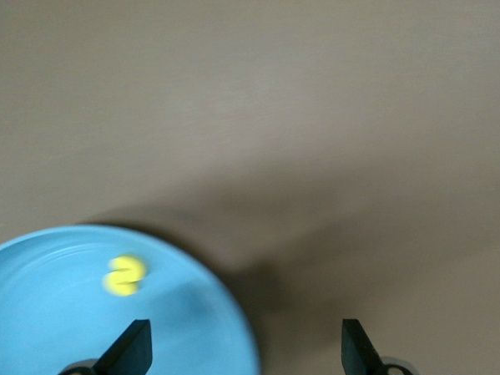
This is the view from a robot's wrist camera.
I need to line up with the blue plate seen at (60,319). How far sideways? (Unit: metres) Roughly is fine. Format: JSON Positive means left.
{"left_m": 0.12}
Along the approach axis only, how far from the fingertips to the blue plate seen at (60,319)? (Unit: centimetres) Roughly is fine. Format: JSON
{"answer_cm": 4}
